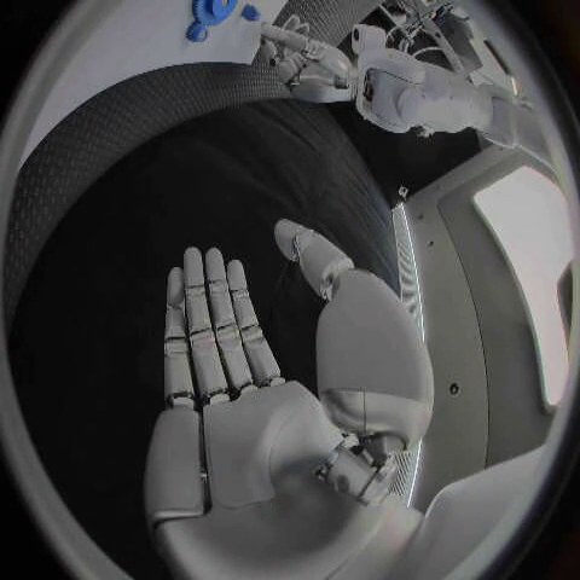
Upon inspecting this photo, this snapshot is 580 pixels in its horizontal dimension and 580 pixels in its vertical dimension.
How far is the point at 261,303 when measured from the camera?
24.82 inches
